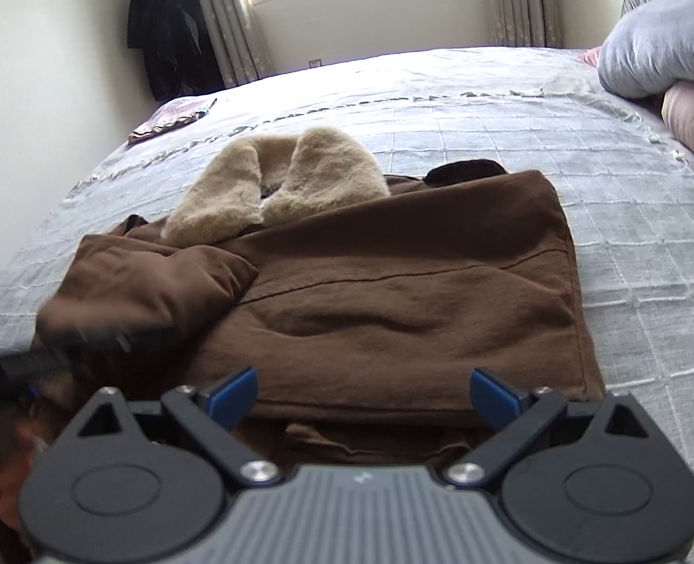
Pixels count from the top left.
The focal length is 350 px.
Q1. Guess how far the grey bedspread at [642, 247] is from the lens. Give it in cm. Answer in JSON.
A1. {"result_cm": 24.0}

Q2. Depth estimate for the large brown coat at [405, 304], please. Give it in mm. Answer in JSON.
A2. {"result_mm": 233}

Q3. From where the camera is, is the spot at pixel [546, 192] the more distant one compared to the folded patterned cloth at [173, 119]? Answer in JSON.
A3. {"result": false}

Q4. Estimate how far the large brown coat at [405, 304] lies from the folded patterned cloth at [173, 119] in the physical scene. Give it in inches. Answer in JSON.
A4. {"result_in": 45.1}

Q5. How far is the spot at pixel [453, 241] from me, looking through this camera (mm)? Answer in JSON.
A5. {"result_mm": 257}

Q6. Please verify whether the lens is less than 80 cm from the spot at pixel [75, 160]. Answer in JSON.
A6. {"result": false}

